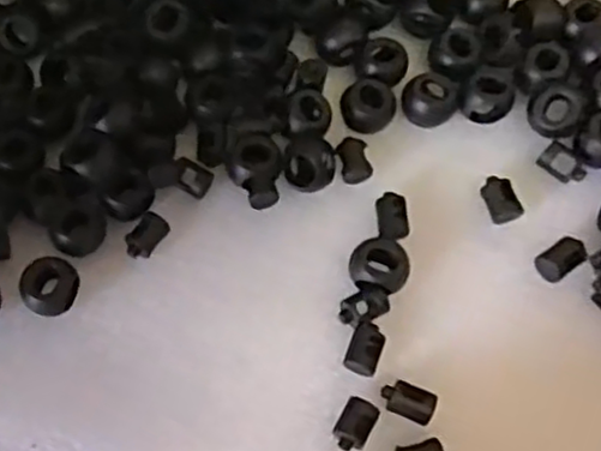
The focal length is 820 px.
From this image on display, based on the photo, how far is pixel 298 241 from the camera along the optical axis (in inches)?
10.14

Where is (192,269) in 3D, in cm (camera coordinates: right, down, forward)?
(-3.4, 1.4, 25.4)

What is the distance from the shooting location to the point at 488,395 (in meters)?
0.248

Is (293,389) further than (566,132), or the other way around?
(566,132)

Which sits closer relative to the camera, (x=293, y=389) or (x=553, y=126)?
(x=293, y=389)

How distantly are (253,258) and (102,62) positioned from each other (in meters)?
0.083

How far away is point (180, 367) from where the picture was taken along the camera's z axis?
243 mm

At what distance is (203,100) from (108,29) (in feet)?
0.136

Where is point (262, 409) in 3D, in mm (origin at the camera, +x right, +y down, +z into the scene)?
(-11, 54, 239)

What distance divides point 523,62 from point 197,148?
0.112m

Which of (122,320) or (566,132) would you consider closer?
(122,320)

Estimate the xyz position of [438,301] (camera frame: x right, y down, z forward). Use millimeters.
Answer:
(41, 23, 256)

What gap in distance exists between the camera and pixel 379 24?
11.38 inches

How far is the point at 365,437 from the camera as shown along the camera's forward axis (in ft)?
0.767

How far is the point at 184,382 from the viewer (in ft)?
0.792

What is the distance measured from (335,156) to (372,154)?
0.045 ft

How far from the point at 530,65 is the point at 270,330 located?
4.96 inches

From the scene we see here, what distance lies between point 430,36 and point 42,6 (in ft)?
0.440

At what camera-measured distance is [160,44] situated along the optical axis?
0.885 ft

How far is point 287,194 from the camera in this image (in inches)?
10.32

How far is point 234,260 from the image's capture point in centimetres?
25.6
